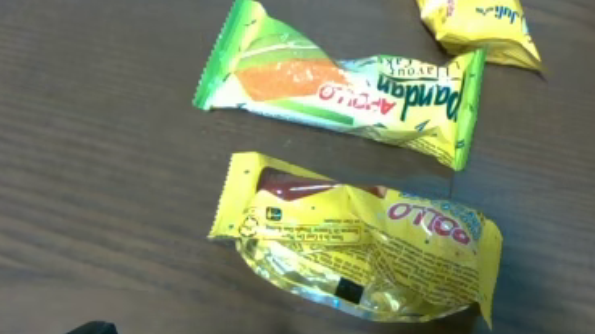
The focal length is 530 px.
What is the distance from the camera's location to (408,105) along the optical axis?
21.9 centimetres

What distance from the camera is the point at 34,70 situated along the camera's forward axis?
0.845 ft

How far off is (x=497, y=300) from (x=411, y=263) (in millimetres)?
46

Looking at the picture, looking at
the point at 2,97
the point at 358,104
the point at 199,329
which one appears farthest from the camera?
the point at 2,97

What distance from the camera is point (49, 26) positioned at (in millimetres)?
273

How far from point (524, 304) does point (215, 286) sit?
0.120m

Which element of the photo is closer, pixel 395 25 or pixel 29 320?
pixel 29 320

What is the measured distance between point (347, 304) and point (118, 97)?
140 mm

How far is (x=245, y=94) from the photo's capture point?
0.234 meters

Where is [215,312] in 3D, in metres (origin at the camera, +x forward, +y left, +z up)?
(0.196, 0.029, -0.053)

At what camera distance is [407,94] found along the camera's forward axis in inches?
8.66

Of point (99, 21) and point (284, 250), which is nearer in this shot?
point (284, 250)

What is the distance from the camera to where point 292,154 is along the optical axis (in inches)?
9.15

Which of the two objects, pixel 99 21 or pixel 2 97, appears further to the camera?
pixel 99 21

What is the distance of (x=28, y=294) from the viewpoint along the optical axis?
7.90 inches

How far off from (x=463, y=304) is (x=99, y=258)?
0.447 feet

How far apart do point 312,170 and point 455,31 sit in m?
0.097

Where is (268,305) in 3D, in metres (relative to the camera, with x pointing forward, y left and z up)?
(0.197, 0.010, -0.052)

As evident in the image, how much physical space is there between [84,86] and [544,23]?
24.0 cm

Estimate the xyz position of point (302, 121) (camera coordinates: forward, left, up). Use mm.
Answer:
(234, -3, 20)

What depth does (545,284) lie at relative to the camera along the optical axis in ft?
0.654

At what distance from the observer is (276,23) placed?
0.244m

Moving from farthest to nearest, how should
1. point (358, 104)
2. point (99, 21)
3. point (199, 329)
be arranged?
point (99, 21) > point (358, 104) > point (199, 329)
